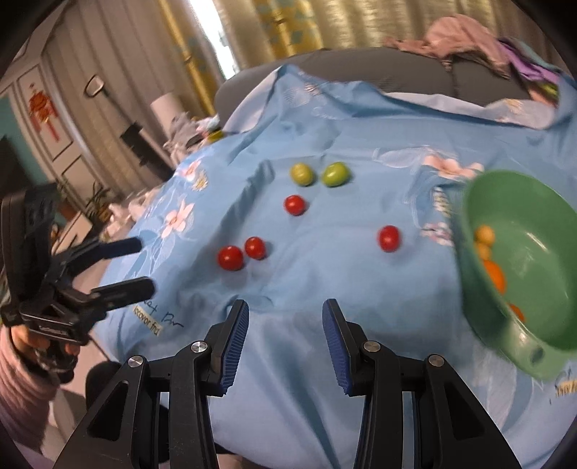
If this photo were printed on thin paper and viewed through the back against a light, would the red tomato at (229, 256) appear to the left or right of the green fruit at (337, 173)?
right
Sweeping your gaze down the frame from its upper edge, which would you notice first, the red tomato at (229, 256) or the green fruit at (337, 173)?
the green fruit
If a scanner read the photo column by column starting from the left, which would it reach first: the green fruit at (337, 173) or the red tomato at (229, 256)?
the red tomato
